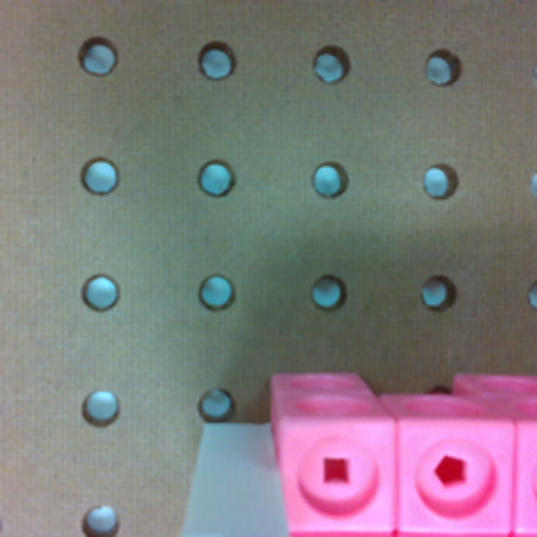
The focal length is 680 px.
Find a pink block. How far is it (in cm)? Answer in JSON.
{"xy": [455, 441], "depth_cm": 11.7}
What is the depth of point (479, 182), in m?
0.158
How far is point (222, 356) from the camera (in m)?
0.154
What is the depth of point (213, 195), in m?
0.153
